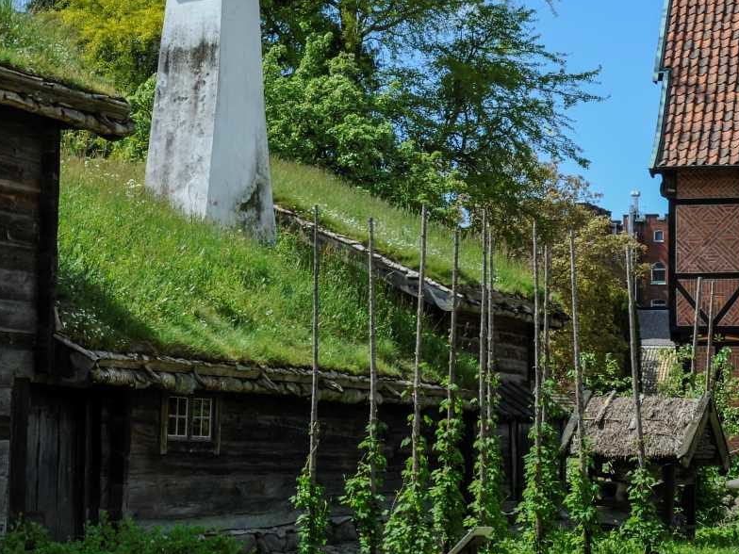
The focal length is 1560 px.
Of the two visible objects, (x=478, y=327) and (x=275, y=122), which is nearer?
(x=478, y=327)

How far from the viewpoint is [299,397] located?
59.9 ft

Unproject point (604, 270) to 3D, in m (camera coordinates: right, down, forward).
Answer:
(5.88, -0.17, 40.69)

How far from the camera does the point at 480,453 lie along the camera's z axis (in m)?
15.7

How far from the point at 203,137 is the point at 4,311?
29.7ft

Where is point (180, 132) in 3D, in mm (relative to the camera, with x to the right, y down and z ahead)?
(-2831, -2176, 23285)

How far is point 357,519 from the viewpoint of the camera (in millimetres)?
15290

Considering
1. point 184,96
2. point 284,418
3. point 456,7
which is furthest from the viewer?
point 456,7

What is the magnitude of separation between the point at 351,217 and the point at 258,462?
906 centimetres

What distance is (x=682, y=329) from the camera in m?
28.8

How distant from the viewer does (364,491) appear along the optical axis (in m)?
14.9

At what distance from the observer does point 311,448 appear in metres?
14.5

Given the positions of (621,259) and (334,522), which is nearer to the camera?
(334,522)

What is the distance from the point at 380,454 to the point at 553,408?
6288 millimetres

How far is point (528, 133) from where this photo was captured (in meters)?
37.5

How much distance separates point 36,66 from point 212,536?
5050 millimetres

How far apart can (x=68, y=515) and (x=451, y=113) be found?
890 inches

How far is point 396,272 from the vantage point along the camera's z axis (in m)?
23.8

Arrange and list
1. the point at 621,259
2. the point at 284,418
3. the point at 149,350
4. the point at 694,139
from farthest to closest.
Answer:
1. the point at 621,259
2. the point at 694,139
3. the point at 284,418
4. the point at 149,350

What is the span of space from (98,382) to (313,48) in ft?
66.7

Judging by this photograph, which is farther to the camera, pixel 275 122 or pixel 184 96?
pixel 275 122

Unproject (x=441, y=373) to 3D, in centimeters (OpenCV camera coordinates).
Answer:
(100, 137, 2256)

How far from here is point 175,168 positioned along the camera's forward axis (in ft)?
76.0
